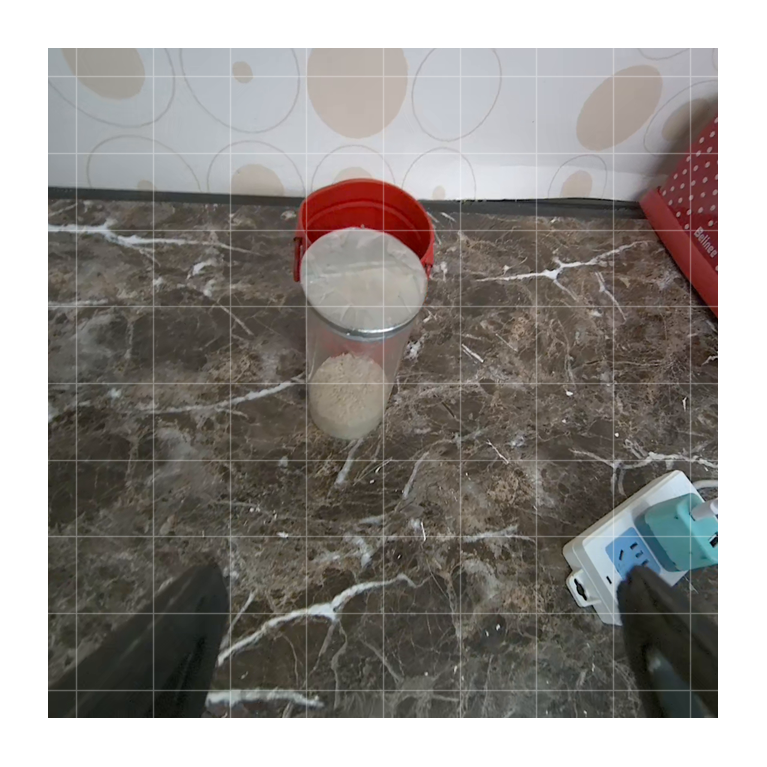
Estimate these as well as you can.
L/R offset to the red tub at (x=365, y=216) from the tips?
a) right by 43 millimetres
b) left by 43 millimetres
b) left by 43 millimetres
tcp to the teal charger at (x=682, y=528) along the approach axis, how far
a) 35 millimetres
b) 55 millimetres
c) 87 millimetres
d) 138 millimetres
d) 138 millimetres
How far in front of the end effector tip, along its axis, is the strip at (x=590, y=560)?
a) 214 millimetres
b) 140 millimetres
b) 140 millimetres
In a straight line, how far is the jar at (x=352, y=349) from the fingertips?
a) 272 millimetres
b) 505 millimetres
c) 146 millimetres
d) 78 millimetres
c) 146 millimetres
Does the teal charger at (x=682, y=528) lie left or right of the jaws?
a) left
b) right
b) right
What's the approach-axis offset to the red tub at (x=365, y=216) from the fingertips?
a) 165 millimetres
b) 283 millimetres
b) 283 millimetres
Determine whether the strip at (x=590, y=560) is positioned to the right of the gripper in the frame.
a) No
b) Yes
b) Yes
